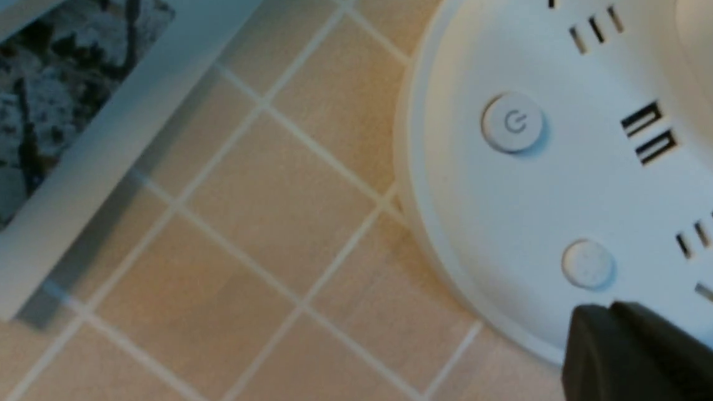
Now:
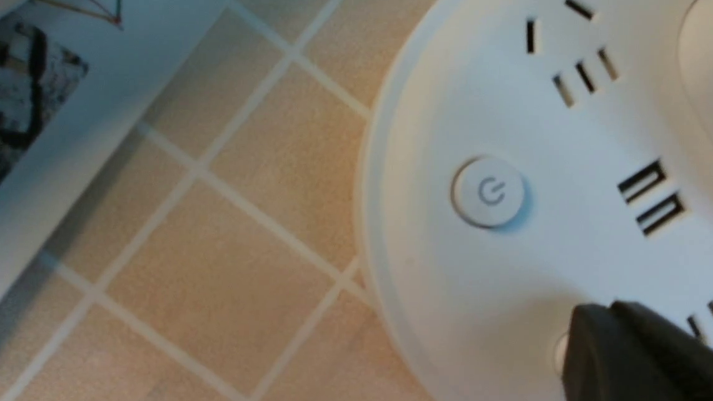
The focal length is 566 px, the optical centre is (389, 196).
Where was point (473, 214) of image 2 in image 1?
[499, 140]
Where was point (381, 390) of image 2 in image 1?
[413, 297]
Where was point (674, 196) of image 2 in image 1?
[668, 132]
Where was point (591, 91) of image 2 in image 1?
[601, 42]
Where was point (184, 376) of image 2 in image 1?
[249, 277]
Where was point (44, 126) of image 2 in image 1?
[137, 61]
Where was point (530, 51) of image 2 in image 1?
[551, 6]
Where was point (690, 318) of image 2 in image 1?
[679, 235]
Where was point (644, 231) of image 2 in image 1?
[642, 161]
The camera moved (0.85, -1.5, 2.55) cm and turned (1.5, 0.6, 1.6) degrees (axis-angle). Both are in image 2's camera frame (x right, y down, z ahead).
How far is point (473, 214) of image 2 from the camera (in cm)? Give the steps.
In image 1: (499, 140)
Lens distortion: small
With the camera's turn undone = (499, 140) rotated by (-1.5, -0.6, -1.6) degrees = (491, 152)
Shift in y = 152 − 214 = -62 px
Pixels from centre = 152 − 196 = -44 px
Depth = (focal length × move down − pixels from centre × move ahead) ÷ shift = (566 × (-1.5) − (-44) × 2.55) ÷ (-62) = (-849 − (-112.2)) ÷ (-62) = -736.8 ÷ (-62) = 11.9 cm
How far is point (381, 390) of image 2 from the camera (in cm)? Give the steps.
In image 1: (413, 297)
Lens distortion: small
With the camera's turn undone = (413, 297) rotated by (-1.5, -0.6, -1.6) degrees = (410, 312)
Shift in y = 312 − 390 = -78 px
Pixels from centre = 312 − 196 = 116 px
Depth = (focal length × move down − pixels from centre × move ahead) ÷ shift = (566 × (-1.5) − 116 × 2.55) ÷ (-78) = (-849 − 295.8) ÷ (-78) = -1144.8 ÷ (-78) = 14.7 cm
